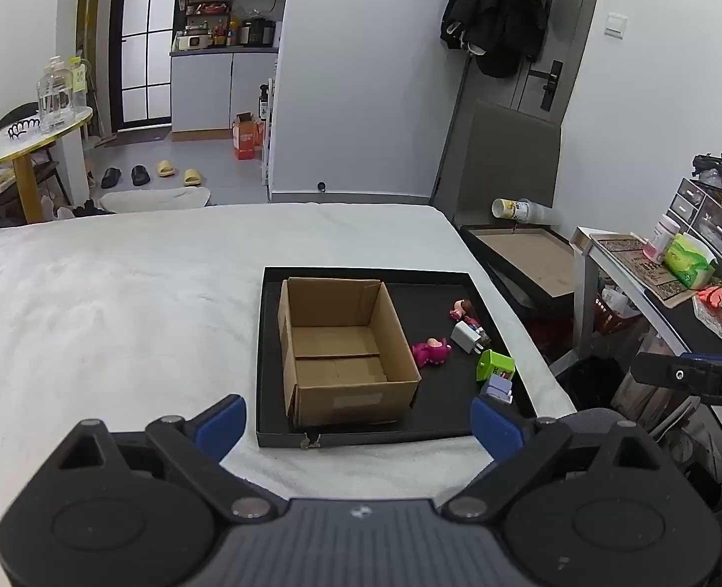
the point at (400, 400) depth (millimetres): 417
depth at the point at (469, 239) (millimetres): 892
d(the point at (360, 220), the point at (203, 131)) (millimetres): 2136
